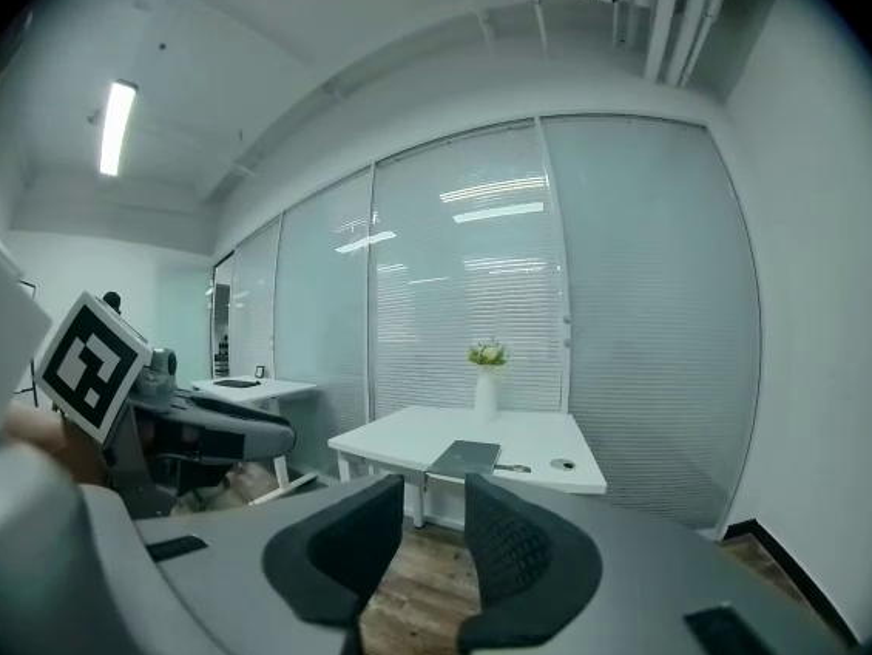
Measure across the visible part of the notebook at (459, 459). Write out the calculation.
Physical size ≈ 15.0 cm
Opposite edges: (437, 459), (497, 459)
Size in the image = 497 − 437 = 60 px
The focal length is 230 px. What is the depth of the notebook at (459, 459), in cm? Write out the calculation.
Depth = focal length × physical size / size in the image = 230 × 15.0 / 60 = 57.5 cm
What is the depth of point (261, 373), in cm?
178.3
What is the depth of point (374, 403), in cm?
135.8
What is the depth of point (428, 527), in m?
1.183
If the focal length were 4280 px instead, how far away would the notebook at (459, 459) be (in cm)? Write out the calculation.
Depth = focal length × physical size / size in the image = 4280 × 15.0 / 60 = 1070.0 cm
